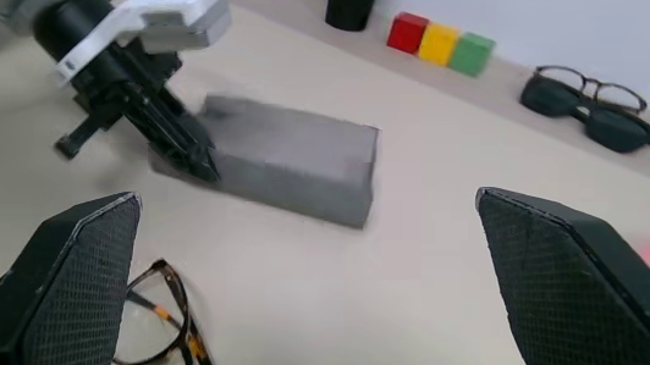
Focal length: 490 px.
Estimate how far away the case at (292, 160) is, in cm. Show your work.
True size ≈ 10.9 cm
Opposite edges: (214, 142), (372, 179)
Size in the image = √((372 - 214)² + (179 - 142)²) = 162 px
Depth = focal length · true size / size in the image = 490 · 10.9 / 162 = 33.0 cm
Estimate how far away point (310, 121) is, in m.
0.379
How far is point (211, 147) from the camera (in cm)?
32.5
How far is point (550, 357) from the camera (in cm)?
7.6
